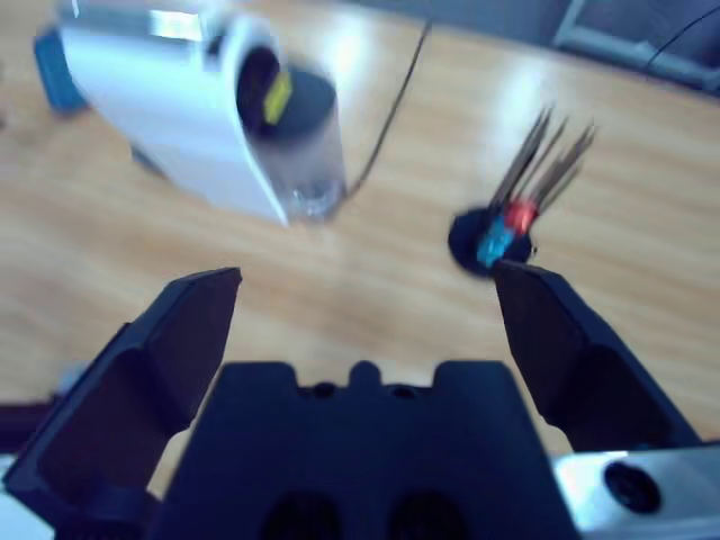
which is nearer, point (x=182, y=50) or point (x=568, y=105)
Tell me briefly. Depth-wise, of point (x=182, y=50) and point (x=568, y=105), the nearer is point (x=182, y=50).
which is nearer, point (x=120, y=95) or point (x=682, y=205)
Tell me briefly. Depth-wise, of point (x=120, y=95) and point (x=682, y=205), the nearer is point (x=120, y=95).
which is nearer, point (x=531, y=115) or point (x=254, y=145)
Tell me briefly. Depth-wise, of point (x=531, y=115) and point (x=254, y=145), the nearer is point (x=254, y=145).
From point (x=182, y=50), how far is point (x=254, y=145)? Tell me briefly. Measured in 3D, the distance from point (x=182, y=50) to point (x=254, y=145) is 9.3 cm.
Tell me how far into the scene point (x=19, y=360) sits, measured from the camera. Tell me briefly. The camera sees point (x=19, y=360) at a depth of 43.9 cm.
